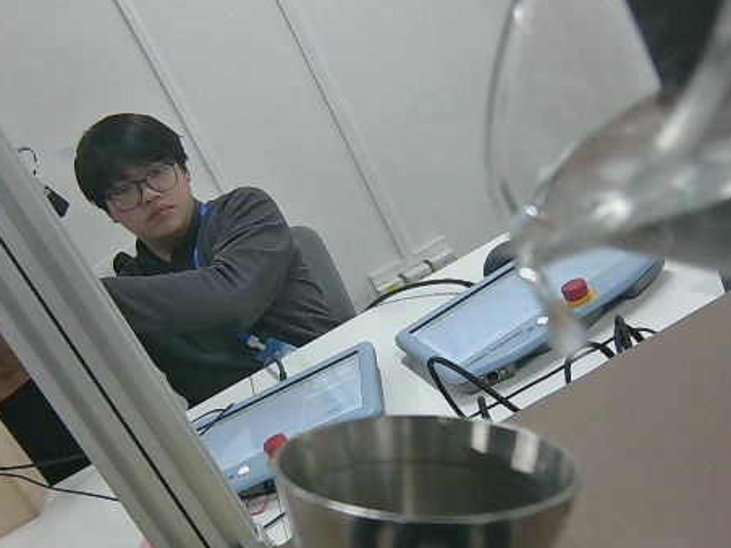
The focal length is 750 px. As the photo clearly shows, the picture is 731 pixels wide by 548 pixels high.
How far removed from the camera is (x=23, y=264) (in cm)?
44.3

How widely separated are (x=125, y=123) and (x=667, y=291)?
2.950 ft

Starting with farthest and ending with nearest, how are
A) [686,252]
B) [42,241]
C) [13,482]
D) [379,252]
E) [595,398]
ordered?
[379,252]
[13,482]
[595,398]
[42,241]
[686,252]

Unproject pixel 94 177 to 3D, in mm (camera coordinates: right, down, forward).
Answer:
(-448, -160, 1251)

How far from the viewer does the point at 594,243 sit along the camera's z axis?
0.783 feet

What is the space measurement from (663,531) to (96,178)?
1.09 m

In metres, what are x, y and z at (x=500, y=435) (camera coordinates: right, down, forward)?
(0.032, 0.039, 0.179)

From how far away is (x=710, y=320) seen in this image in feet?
1.84

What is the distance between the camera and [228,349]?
53.51 inches

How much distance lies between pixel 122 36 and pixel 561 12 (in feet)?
7.05

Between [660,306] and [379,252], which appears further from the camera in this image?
[379,252]

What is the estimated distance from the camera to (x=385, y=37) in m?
2.38

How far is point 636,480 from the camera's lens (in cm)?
44.1

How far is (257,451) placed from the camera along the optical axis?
885mm

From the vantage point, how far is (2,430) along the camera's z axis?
114.0 centimetres

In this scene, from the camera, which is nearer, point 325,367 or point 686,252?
point 686,252

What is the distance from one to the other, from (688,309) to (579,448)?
35.9 centimetres
